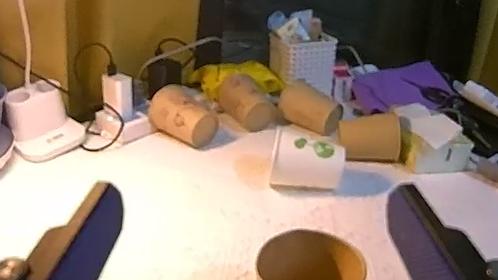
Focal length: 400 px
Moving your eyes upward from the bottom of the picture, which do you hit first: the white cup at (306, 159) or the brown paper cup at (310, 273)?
the brown paper cup

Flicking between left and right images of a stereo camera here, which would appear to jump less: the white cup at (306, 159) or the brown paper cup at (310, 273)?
the white cup

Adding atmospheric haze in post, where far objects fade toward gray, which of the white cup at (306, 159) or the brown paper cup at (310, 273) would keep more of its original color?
the brown paper cup

